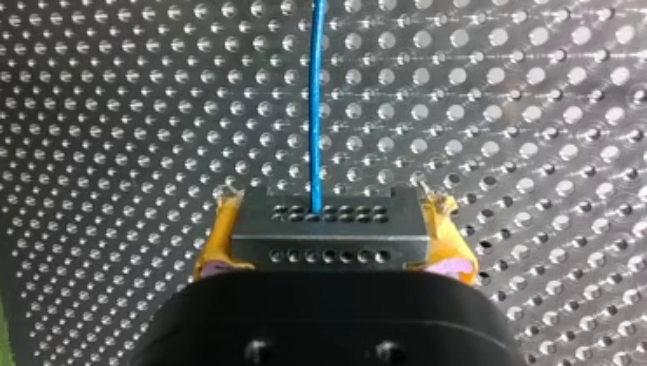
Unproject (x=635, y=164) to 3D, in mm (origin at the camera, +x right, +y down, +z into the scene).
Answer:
(161, -9, 270)

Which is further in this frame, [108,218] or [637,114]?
[108,218]

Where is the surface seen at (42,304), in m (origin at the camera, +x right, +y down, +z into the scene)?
(-0.246, 0.106, 0.464)

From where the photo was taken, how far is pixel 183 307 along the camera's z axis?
0.083m

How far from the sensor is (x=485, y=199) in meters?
0.301

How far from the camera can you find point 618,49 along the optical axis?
262mm

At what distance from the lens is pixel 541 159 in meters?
0.286

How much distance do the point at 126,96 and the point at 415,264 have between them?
31.5 centimetres

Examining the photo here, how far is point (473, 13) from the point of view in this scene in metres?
0.281

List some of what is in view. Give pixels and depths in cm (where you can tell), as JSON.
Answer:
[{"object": "grey connector", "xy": [326, 222], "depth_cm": 11.6}, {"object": "blue cable", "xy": [314, 81]}]

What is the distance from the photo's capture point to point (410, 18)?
292 mm

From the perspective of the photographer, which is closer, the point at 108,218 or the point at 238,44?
the point at 238,44

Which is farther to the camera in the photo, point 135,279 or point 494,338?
point 135,279

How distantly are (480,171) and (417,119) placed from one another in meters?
0.047

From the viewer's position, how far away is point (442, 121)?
0.983 ft

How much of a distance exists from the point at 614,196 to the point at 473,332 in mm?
241

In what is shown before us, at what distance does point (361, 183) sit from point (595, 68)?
142 millimetres

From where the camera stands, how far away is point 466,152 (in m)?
0.299
